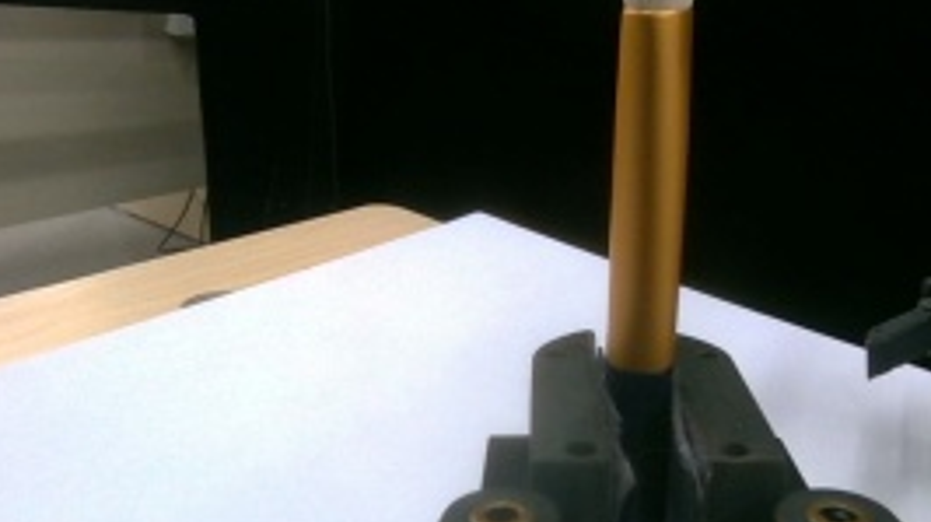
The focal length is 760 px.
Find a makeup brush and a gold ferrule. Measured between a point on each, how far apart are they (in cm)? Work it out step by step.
Makeup brush: pixel (649, 211), depth ≈ 8.7 cm
Gold ferrule: pixel (652, 92), depth ≈ 8.2 cm
Difference across the image ≈ 1.2 cm
Depth difference = 8.7 - 8.2 = 0.5 cm
Straight-line distance = √(difference across the image² + depth difference²) = √(1.2² + 0.5²) = 1.3 cm
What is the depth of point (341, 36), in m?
1.40
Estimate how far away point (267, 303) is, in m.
0.44
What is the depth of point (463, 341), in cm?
44.6
